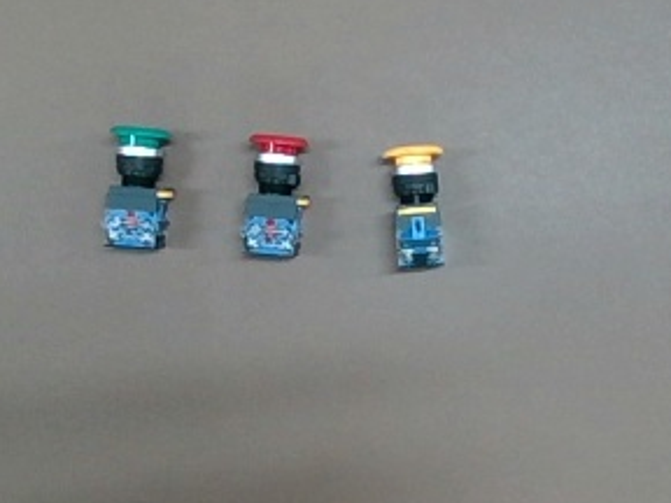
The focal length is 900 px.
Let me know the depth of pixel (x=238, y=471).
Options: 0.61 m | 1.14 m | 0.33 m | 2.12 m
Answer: 0.61 m
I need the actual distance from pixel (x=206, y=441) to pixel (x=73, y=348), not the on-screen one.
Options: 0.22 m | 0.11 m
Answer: 0.11 m
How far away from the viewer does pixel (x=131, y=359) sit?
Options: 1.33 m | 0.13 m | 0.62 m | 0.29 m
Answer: 0.62 m
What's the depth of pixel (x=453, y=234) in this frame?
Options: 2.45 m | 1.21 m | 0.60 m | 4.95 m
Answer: 0.60 m
